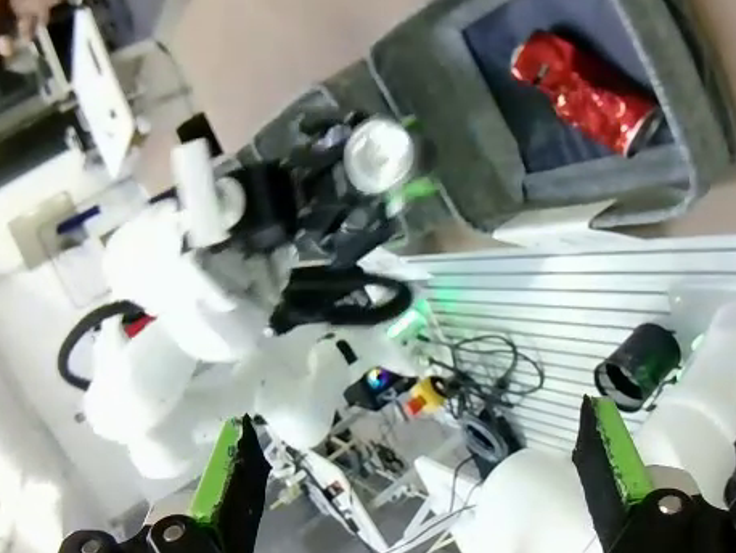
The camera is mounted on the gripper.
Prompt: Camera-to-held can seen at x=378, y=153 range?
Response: 16.9 inches.

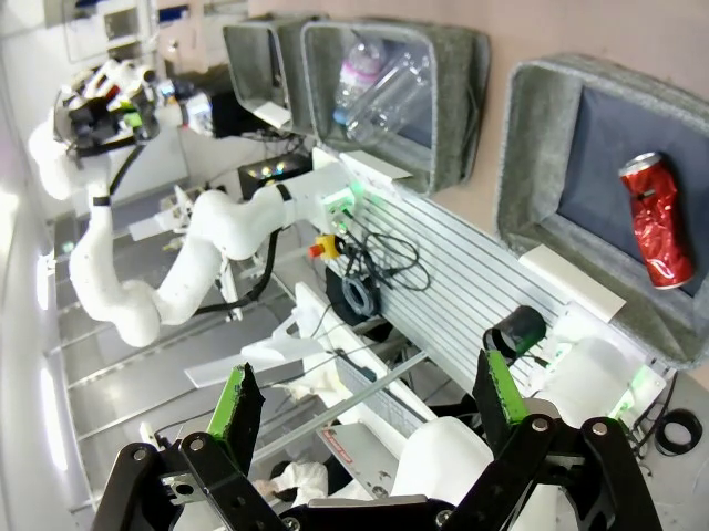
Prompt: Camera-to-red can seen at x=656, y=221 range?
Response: 12.1 inches.

